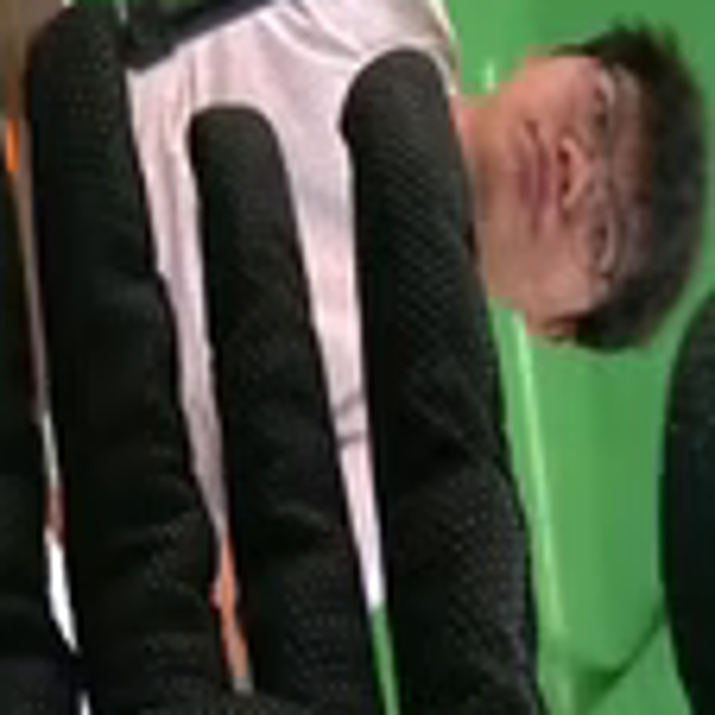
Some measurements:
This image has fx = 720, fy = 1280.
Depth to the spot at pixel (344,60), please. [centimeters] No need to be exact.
about 73 centimeters
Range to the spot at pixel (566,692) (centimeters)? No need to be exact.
about 140 centimeters
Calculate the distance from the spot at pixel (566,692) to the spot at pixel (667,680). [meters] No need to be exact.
about 0.18 meters
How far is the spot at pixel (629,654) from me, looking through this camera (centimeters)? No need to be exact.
about 140 centimeters
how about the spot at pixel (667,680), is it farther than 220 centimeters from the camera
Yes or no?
no
